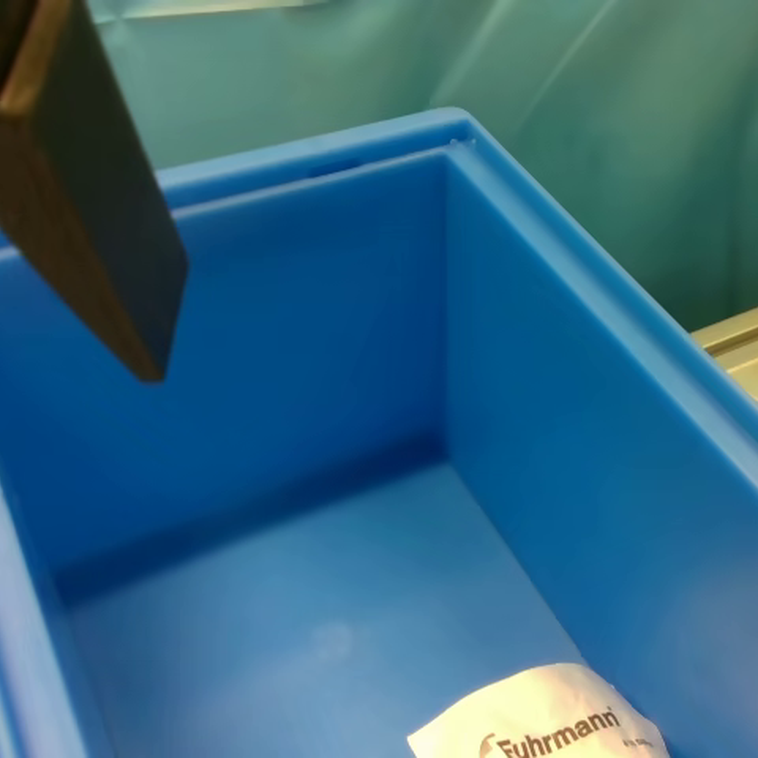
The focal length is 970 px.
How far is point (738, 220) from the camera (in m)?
0.565
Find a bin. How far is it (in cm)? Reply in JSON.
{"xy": [433, 465], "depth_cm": 36.0}
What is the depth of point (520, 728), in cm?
28.1
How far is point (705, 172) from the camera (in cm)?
53.2
